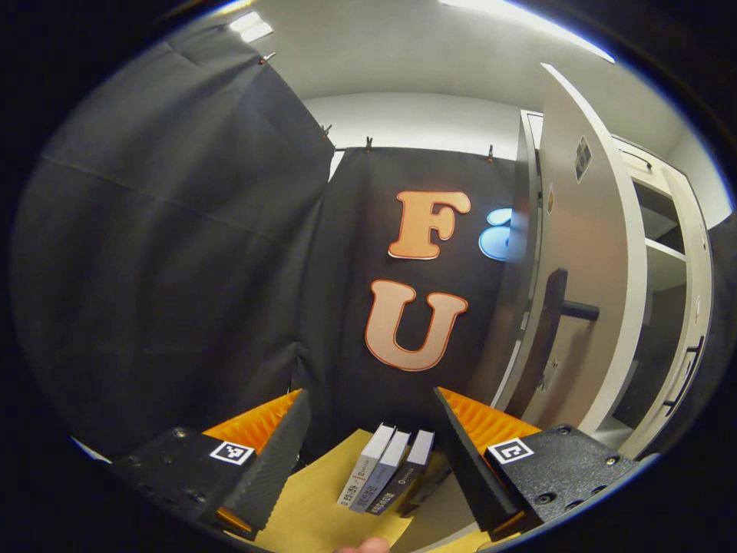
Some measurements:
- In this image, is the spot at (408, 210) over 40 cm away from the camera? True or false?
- True
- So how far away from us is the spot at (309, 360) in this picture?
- About 78.2 cm
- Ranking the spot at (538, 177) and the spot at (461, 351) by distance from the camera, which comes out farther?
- The spot at (461, 351)
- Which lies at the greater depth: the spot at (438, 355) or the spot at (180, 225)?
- The spot at (438, 355)
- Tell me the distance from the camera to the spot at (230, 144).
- About 39.7 cm
